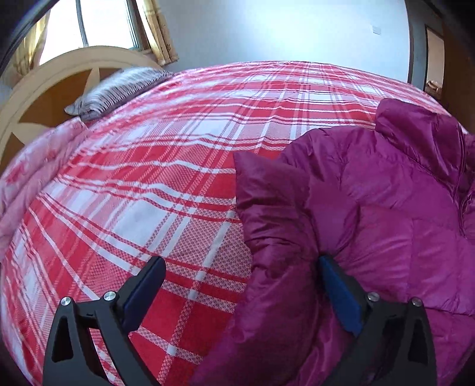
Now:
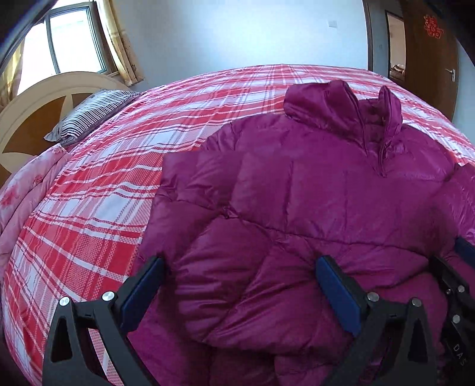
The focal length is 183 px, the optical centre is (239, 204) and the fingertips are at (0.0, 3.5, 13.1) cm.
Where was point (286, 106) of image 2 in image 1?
[383, 123]
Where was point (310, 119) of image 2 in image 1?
[410, 148]
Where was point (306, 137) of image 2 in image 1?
[413, 176]
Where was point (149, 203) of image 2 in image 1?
[201, 226]
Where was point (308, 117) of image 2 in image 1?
[408, 145]
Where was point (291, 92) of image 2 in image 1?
[393, 109]
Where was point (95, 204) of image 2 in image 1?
[114, 208]
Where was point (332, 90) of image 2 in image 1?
[443, 126]
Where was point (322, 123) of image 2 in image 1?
[421, 157]
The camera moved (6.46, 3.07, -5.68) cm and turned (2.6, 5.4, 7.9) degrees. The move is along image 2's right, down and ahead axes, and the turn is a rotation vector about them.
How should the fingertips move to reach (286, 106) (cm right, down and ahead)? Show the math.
Match in image 1: (383, 123)
Lens distortion: too large to triangulate
Depth by eye ≈ 20.2 cm
Right of the camera ≈ 5.9 cm
Down from the camera ≈ -12.3 cm
From the fingertips = (right, down, depth) - fingertips = (5.9, -12.3, 20.2) - (0.0, 3.5, 13.1) = (5.9, -15.8, 7.1) cm
Between the fingers? no
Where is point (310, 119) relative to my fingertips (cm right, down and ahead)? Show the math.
Match in image 1: (410, 148)
Lens distortion: too large to triangulate
Depth by eye ≈ 18.1 cm
Right of the camera ≈ 8.1 cm
Down from the camera ≈ -9.7 cm
From the fingertips = (right, down, depth) - fingertips = (8.1, -9.7, 18.1) - (0.0, 3.5, 13.1) = (8.1, -13.2, 5.0) cm
Between the fingers? no
